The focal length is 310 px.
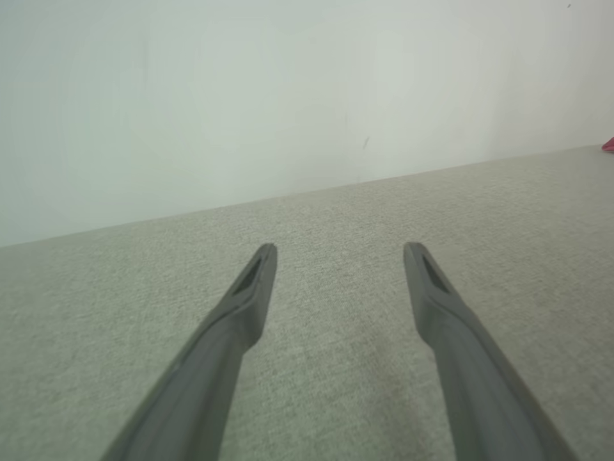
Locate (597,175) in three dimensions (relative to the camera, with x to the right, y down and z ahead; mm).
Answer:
(305, -59, 291)

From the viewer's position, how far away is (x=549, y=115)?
57.4 centimetres

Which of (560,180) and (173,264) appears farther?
(560,180)

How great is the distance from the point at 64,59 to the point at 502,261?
45.6 centimetres

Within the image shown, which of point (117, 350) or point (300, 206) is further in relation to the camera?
point (300, 206)

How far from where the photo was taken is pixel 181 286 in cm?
17.5

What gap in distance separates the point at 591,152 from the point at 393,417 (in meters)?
0.50

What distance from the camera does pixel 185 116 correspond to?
1.312ft

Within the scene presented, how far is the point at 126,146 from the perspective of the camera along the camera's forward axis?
1.295ft

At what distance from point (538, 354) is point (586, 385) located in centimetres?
1.8

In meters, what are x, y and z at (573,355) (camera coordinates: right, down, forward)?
(0.109, 0.051, 0.112)

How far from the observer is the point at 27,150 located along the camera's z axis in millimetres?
367

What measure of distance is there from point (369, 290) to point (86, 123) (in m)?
0.39

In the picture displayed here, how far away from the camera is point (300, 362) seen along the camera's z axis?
0.12 m

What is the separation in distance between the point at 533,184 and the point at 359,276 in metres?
0.23

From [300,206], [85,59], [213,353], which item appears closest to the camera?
[213,353]

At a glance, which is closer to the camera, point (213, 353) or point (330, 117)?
point (213, 353)

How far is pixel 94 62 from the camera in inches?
13.93

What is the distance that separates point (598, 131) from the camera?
2.083 feet

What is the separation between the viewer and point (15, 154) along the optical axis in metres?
0.36

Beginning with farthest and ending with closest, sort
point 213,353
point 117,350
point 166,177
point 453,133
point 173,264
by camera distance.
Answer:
point 453,133 > point 166,177 > point 173,264 > point 117,350 > point 213,353

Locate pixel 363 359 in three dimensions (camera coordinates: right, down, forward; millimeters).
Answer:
(23, 52, 121)

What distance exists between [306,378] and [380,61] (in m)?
0.45
